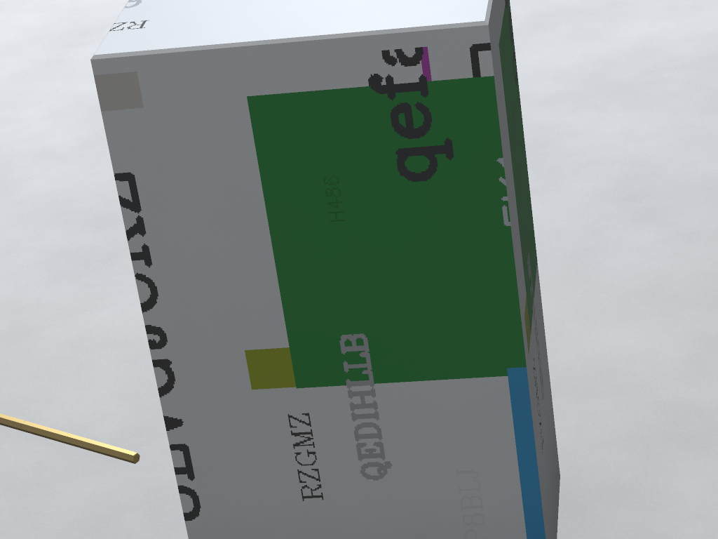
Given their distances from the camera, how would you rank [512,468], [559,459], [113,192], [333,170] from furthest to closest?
[113,192]
[559,459]
[512,468]
[333,170]

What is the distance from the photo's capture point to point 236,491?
0.530 metres

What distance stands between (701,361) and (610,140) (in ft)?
0.606

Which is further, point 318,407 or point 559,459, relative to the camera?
point 559,459

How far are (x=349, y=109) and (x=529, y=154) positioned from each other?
0.336m

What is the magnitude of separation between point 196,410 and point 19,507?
121 millimetres

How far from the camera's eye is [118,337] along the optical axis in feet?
2.331

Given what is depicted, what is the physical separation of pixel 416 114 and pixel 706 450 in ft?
0.567

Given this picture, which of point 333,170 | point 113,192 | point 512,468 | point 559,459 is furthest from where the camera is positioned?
point 113,192

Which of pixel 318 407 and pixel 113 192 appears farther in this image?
pixel 113 192

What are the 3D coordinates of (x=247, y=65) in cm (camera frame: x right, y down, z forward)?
(-2.6, -4.8, 47.5)

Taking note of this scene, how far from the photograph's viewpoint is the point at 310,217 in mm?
491

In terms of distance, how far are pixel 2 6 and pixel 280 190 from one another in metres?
0.620

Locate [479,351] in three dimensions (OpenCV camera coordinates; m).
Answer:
(0.030, 0.020, 0.503)

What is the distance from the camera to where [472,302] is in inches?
19.55

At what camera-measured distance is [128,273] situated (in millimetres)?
756

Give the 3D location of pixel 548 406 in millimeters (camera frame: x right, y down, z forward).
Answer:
(53, 38, 565)

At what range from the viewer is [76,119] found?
908 mm

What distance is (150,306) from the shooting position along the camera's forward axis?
50.8 cm

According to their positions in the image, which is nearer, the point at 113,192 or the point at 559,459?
the point at 559,459

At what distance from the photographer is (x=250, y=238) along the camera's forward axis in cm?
49.6

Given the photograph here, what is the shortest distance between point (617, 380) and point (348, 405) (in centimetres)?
14.9

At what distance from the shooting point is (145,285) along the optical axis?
0.505 meters
